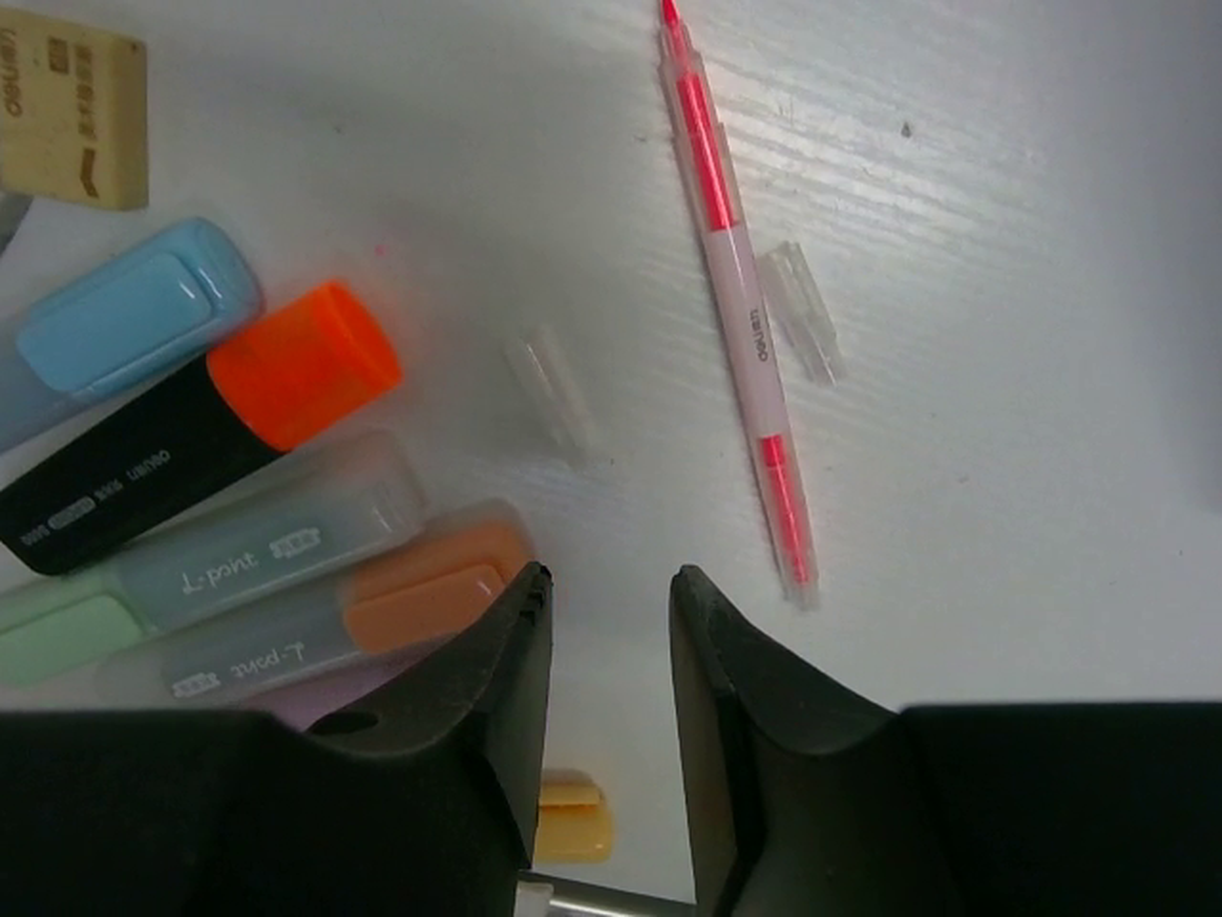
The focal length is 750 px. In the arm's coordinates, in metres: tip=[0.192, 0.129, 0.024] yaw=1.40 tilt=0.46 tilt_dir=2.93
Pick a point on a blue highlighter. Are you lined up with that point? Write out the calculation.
Blue highlighter: at (176, 295)
Going straight down, the gripper lands at: (608, 495)
Gap right in the image ≈ -0.085 m
Gap up in the image ≈ 0.054 m
Image right, in the arm's axes = (cos(yaw), sin(yaw)) = (cos(1.40), sin(1.40)) = (0.170, 0.985)
Image up, in the arm's axes = (-sin(yaw), cos(yaw)) = (-0.985, 0.170)
Move = gap right * image right + gap up * image up = -0.085 * (0.170, 0.985) + 0.054 * (-0.985, 0.170) = (-0.068, -0.075) m
Goal = tip + move = (0.192, 0.129) + (-0.068, -0.075) = (0.124, 0.054) m
Length of the move = sqrt((-0.068)^2 + (-0.075)^2) = 0.101 m
Lined up (within 0.02 m)? 0.101 >= 0.02, so no
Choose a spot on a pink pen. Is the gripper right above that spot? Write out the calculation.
Pink pen: at (701, 151)
Going straight down, the gripper lands at: (608, 495)
Gap right in the image ≈ 0.021 m
Gap up in the image ≈ 0.079 m
Image right, in the arm's axes = (cos(yaw), sin(yaw)) = (cos(1.40), sin(1.40)) = (0.170, 0.985)
Image up, in the arm's axes = (-sin(yaw), cos(yaw)) = (-0.985, 0.170)
Move = gap right * image right + gap up * image up = 0.021 * (0.170, 0.985) + 0.079 * (-0.985, 0.170) = (-0.074, 0.034) m
Goal = tip + move = (0.192, 0.129) + (-0.074, 0.034) = (0.118, 0.163) m
Length of the move = sqrt((-0.074)^2 + 0.034^2) = 0.081 m
Lined up (within 0.02 m)? 0.081 >= 0.02, so no
